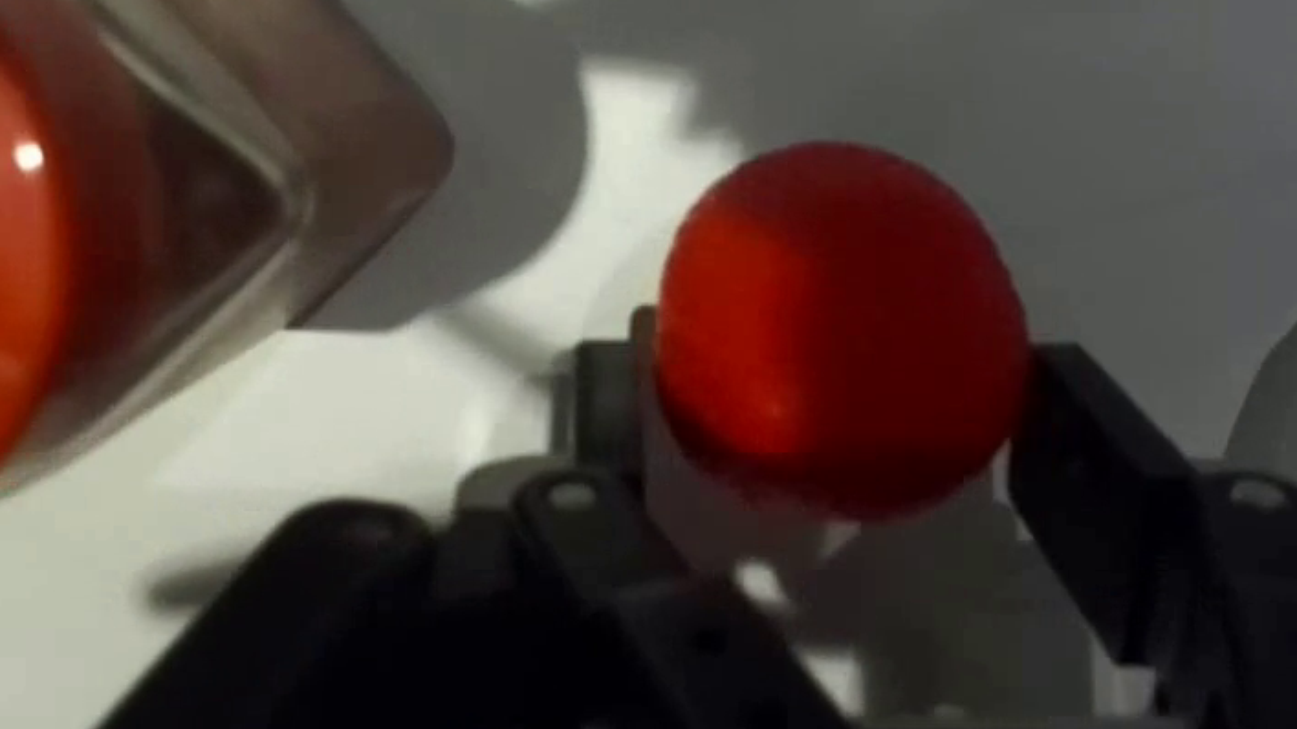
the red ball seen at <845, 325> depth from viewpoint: 0.141 meters
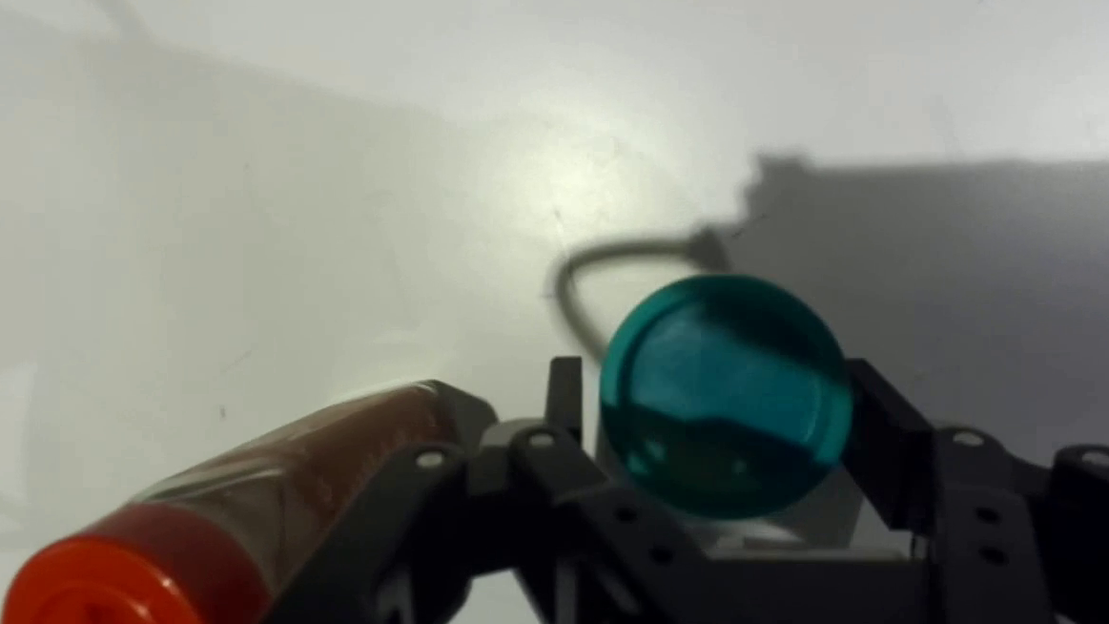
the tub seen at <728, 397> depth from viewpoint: 0.143 meters
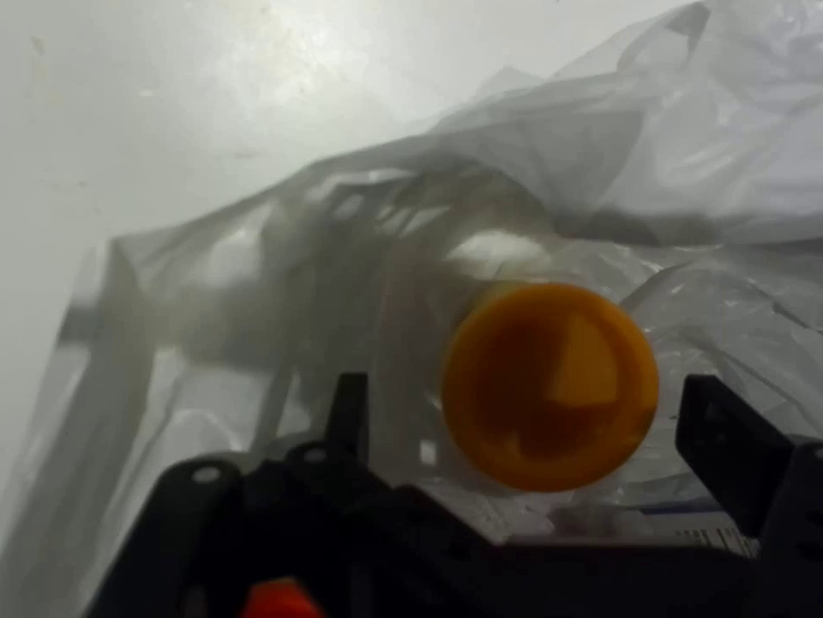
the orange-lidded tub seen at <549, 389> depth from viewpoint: 0.148 meters
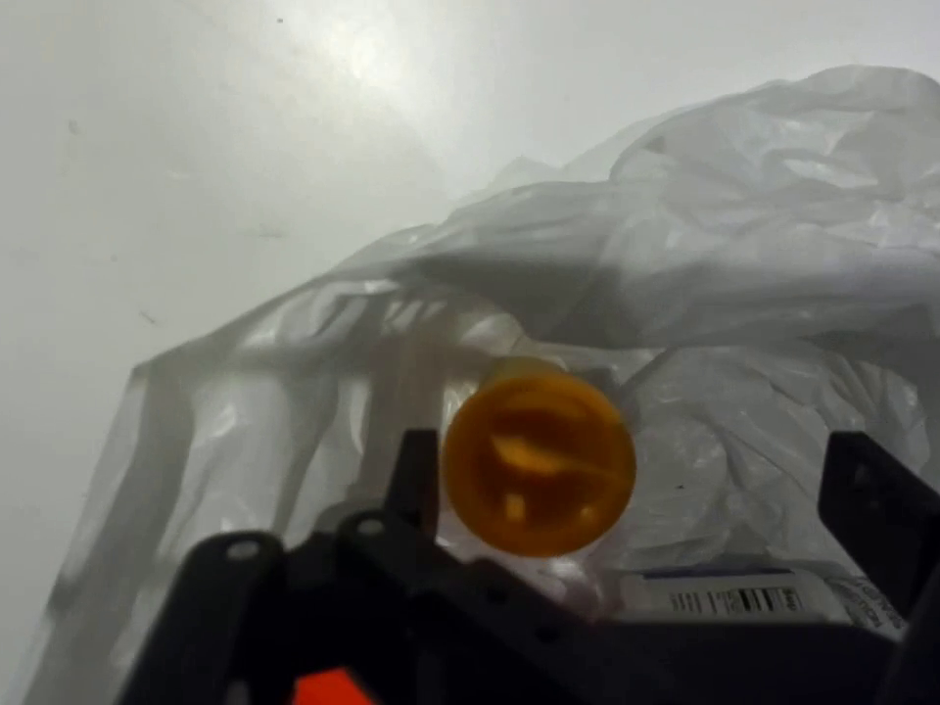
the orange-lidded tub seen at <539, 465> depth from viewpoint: 0.188 meters
